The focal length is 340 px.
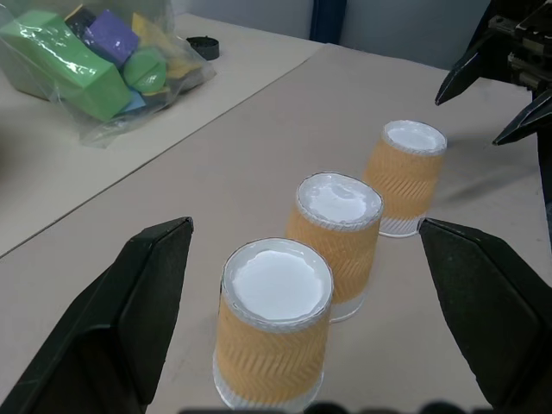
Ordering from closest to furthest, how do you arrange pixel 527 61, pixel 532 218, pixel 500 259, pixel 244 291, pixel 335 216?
pixel 500 259 < pixel 244 291 < pixel 335 216 < pixel 527 61 < pixel 532 218

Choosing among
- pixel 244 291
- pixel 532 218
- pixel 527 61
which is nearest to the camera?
pixel 244 291

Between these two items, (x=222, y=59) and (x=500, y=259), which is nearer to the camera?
(x=500, y=259)

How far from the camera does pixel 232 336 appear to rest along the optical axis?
155 millimetres

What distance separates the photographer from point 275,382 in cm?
16.2

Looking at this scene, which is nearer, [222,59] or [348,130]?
[348,130]

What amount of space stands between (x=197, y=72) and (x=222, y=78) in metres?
0.047

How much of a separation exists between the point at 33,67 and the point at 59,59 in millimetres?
35

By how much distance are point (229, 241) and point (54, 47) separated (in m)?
0.281

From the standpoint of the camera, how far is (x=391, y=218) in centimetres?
28.6

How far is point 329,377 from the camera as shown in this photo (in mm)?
197

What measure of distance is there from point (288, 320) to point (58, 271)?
0.629 ft

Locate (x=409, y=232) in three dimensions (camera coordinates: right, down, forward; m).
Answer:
(0.114, 0.021, 0.291)

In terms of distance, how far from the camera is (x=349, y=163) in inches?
14.50

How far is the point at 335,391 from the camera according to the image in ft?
0.626

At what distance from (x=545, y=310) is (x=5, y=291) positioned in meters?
0.289

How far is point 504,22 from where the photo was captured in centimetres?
27.6

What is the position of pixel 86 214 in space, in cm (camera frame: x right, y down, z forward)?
(-16.2, 0.5, 28.8)

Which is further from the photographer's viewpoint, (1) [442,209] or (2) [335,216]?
(1) [442,209]

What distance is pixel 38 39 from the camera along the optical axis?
13.32 inches

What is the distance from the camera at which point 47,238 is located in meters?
0.266

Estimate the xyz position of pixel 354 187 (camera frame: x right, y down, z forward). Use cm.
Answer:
(4.9, -1.3, 21.3)

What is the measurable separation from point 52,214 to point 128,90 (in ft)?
0.593
